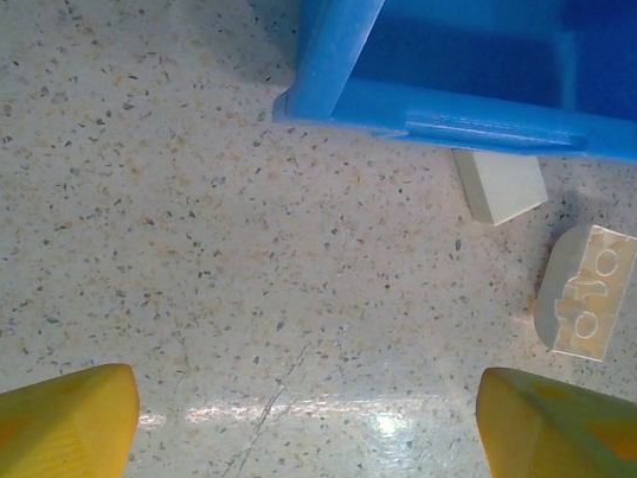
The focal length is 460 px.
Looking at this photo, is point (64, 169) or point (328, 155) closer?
point (64, 169)

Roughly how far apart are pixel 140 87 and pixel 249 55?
4.6cm

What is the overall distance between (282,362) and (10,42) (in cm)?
17.0

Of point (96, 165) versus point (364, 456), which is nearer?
point (96, 165)

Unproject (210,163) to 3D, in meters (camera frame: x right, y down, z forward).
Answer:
(-0.045, -0.032, 0.189)

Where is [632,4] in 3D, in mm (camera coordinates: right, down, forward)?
(127, -95, 186)

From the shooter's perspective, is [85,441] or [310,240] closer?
[85,441]

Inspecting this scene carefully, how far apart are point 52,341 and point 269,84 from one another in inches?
5.43

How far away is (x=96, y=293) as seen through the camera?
0.609 feet

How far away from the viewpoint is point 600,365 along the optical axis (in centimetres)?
26.8

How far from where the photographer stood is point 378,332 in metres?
0.225

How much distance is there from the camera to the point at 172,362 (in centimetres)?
19.9

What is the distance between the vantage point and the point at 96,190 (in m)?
0.179

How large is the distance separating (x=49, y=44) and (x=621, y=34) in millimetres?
228

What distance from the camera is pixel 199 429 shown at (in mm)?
208

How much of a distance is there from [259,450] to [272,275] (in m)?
0.084

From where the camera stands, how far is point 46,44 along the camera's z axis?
0.165 meters

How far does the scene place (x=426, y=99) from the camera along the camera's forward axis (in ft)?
0.498

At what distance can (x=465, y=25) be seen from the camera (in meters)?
0.207

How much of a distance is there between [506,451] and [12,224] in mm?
181

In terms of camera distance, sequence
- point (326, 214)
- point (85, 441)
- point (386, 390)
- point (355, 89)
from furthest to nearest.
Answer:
point (386, 390) > point (326, 214) > point (355, 89) > point (85, 441)

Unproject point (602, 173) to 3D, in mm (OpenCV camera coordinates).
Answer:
(150, -34, 246)

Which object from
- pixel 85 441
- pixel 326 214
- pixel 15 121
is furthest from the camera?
pixel 326 214
